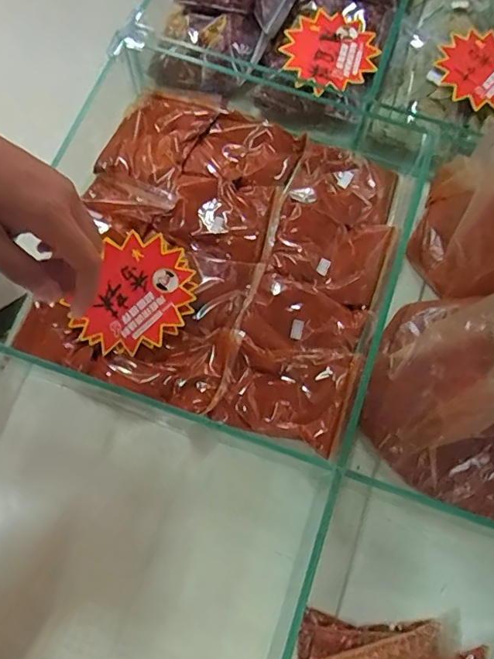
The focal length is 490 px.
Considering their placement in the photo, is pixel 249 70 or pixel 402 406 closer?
pixel 402 406

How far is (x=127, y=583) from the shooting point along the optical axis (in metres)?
0.498

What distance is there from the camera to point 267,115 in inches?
25.90

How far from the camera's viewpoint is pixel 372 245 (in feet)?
1.940

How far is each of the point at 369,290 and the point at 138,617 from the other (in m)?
0.430

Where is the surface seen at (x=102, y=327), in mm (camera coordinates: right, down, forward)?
(-157, -1, 539)

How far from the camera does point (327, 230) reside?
61.1 cm

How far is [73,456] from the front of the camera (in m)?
0.526

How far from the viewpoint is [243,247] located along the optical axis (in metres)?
0.597

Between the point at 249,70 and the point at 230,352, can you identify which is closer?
the point at 230,352

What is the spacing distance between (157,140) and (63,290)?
382mm

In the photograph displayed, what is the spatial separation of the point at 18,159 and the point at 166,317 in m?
0.236

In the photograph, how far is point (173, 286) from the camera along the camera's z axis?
1.799 feet

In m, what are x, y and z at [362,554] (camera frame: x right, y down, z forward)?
(0.122, 0.237, 0.509)

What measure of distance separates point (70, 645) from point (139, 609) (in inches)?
2.81

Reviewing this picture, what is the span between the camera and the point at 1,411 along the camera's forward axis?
54.1 cm

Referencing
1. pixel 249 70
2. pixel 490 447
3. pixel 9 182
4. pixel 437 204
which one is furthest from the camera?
pixel 249 70

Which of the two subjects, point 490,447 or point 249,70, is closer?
point 490,447

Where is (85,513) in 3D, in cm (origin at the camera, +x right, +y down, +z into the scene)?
(-16.9, 19.2, 51.3)

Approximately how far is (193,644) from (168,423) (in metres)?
0.219

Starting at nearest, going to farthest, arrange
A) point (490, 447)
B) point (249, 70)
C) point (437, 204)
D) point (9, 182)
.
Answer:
point (9, 182), point (490, 447), point (437, 204), point (249, 70)

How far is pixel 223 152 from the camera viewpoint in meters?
0.641

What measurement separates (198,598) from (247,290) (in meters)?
0.335
